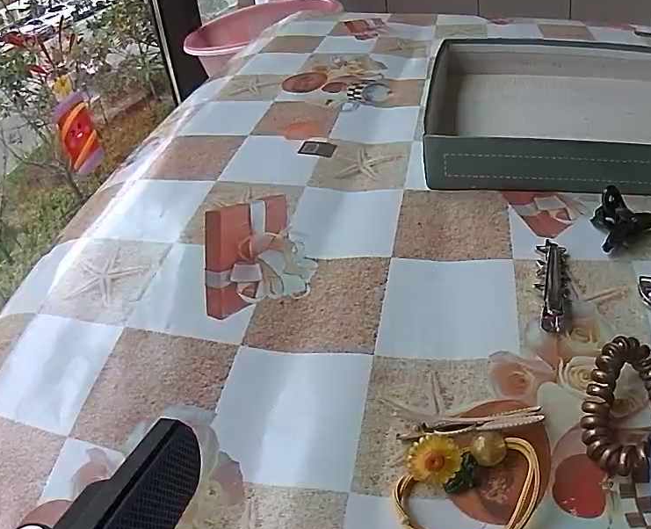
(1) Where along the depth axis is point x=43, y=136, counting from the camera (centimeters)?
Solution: 94.6 centimeters
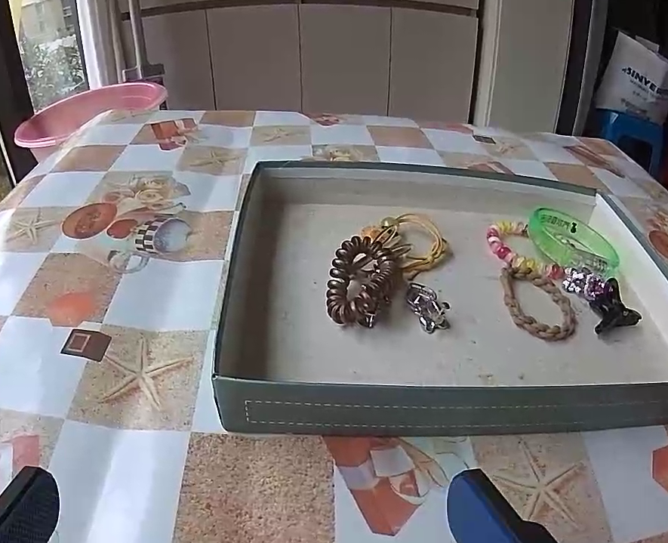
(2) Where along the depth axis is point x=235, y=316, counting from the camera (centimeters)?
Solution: 22.3 centimeters
